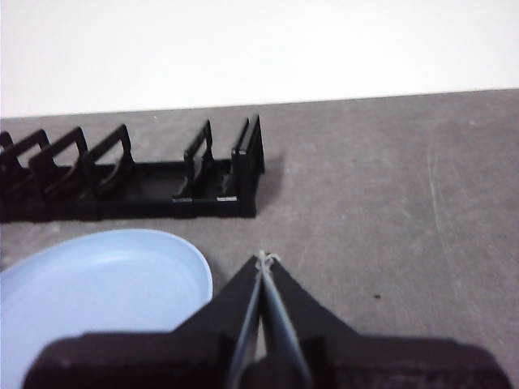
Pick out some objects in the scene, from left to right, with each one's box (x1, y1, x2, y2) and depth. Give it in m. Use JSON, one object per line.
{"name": "light blue plate", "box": [0, 229, 212, 389], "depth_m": 0.334}
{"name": "black dish rack", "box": [0, 115, 264, 222], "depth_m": 0.425}

